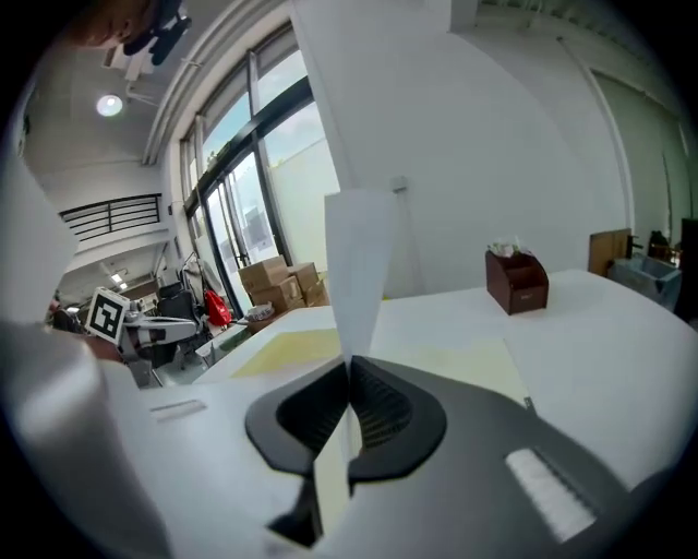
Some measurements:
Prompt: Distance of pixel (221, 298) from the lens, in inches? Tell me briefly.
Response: Somewhere near 94.1 inches.

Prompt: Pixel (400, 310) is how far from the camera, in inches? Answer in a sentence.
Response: I'd say 18.6 inches.

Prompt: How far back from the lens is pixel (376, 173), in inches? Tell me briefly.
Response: About 36.2 inches.

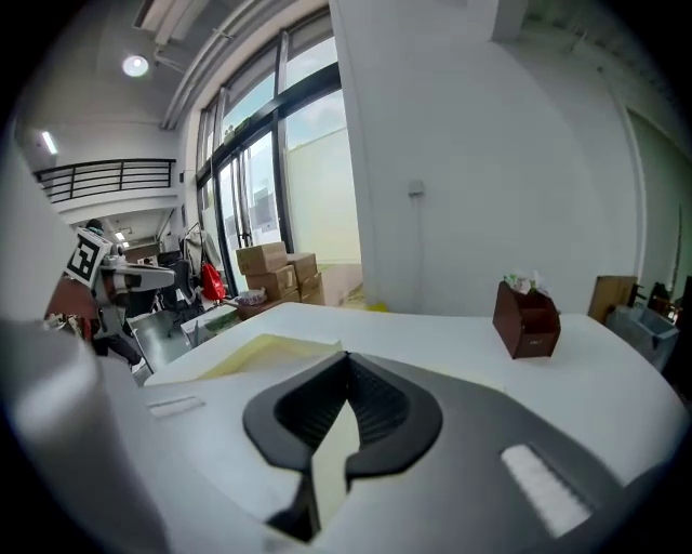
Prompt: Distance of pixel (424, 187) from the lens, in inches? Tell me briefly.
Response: Somewhere near 32.0 inches.

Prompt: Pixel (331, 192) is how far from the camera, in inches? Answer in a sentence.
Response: I'd say 54.1 inches.

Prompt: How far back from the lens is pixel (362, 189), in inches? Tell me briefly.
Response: About 37.3 inches.

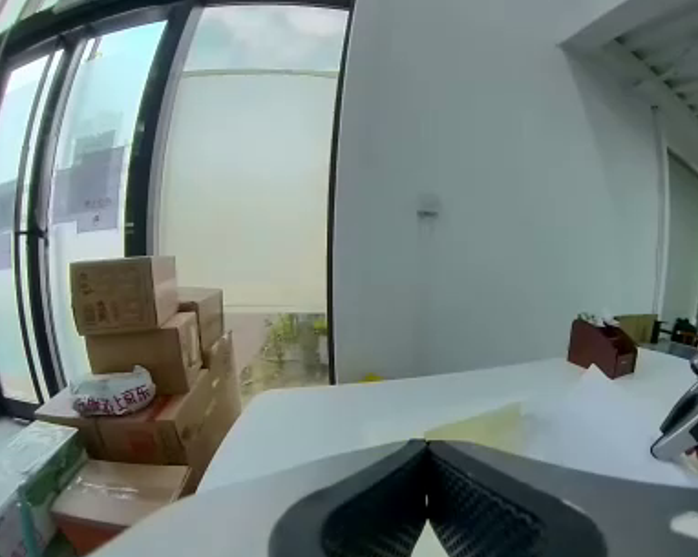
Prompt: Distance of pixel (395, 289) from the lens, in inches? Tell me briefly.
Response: Somewhere near 43.3 inches.

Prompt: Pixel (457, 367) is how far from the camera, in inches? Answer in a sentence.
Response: I'd say 45.3 inches.

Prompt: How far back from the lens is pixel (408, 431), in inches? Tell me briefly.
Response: About 14.4 inches.

